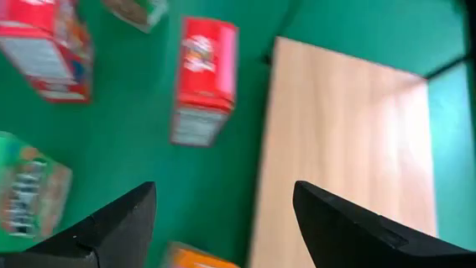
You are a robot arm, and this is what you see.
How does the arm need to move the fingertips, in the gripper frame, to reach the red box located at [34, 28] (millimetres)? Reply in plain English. In gripper coordinates, the offset from the fingertips to the red box located at [34, 28] is 130mm left, 69mm up and 111mm forward.
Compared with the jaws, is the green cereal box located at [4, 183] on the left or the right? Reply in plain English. Relative to the gripper, the green cereal box located at [4, 183] is on the left.
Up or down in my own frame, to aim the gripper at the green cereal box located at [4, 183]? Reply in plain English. In the gripper's own frame, the vertical direction toward the green cereal box located at [4, 183] is down.
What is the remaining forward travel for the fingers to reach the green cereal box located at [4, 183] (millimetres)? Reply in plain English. In the gripper's forward direction, the gap from the tips to the green cereal box located at [4, 183] measures 55mm.
